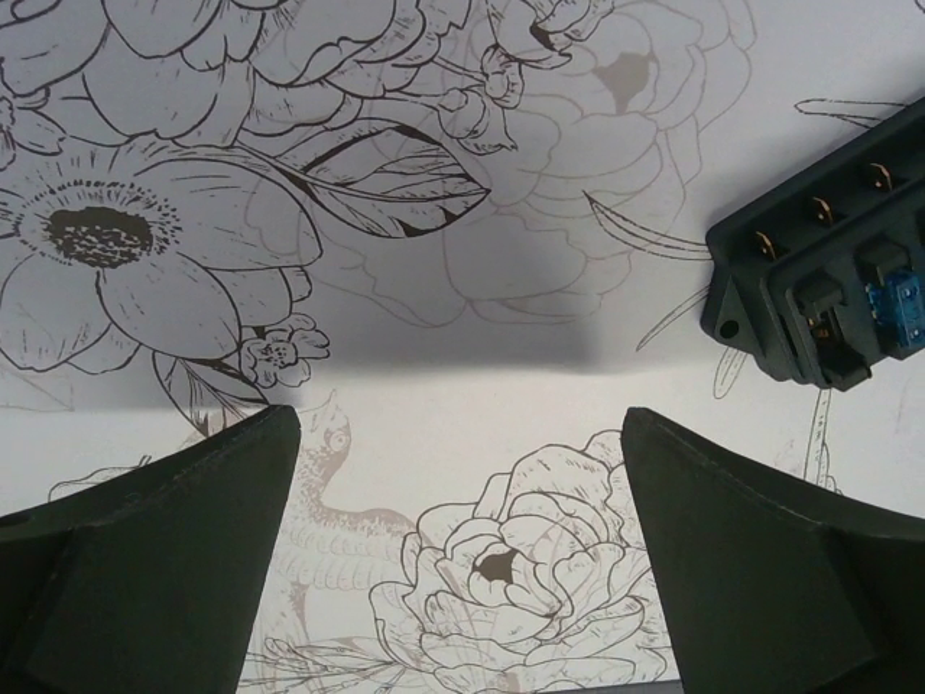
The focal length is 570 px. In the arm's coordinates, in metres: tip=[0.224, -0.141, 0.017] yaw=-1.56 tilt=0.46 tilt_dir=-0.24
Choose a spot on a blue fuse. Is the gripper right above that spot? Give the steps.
Blue fuse: pixel (898, 307)
Spot straight below the gripper: (435, 391)
Gap right in the picture ≈ 0.101 m
Gap up in the picture ≈ 0.034 m
Picture right, in the arm's axes = (cos(yaw), sin(yaw)) = (cos(-1.56), sin(-1.56)) = (0.011, -1.000)
Picture up, in the arm's axes = (-sin(yaw), cos(yaw)) = (1.000, 0.011)
Move = gap right · picture right + gap up · picture up = 0.101 · (0.011, -1.000) + 0.034 · (1.000, 0.011) = (0.035, -0.101) m
New position = tip + move = (0.224, -0.141) + (0.035, -0.101) = (0.259, -0.242) m
Length of the move = √(0.035² + (-0.101)²) = 0.107 m
Lined up (within 0.02 m)? 0.107 ≥ 0.02, so no
